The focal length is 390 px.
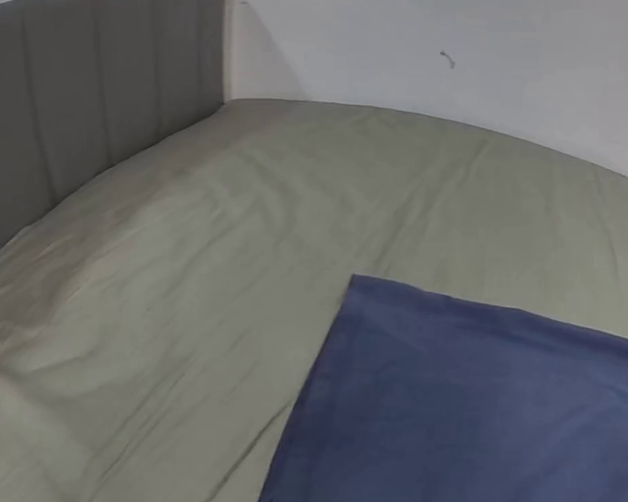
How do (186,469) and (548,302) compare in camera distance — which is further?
(548,302)

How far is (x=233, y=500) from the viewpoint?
7.66 inches

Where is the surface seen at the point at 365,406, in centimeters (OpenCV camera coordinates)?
(3.4, 10.7, 25.1)

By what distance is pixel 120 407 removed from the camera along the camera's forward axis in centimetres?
25.2

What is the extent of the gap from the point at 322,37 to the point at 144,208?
72.5cm

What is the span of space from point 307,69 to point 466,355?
959mm

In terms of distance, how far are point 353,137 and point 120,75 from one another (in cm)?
46.9

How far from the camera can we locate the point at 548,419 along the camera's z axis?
23.2 centimetres

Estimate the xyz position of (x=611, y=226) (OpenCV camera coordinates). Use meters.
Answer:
(0.496, -0.074, 0.535)

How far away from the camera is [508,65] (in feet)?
2.820

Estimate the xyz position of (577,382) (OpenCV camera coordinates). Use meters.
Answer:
(0.221, 0.101, 0.258)

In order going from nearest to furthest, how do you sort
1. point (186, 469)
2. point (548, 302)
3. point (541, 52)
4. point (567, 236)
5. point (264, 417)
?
point (186, 469), point (264, 417), point (548, 302), point (567, 236), point (541, 52)

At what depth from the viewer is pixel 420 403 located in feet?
0.826

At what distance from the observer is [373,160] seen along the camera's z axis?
0.648 metres

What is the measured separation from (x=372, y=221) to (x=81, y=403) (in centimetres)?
36.2

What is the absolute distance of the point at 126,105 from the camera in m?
0.693

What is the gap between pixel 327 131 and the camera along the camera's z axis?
786 mm

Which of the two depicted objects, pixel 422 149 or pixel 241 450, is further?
pixel 422 149

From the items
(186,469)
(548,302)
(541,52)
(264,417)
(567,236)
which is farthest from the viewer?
(541,52)

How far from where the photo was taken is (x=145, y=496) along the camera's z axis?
195mm

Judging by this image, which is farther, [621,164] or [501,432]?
[621,164]

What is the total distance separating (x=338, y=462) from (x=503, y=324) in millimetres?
201

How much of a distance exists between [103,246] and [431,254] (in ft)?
1.261
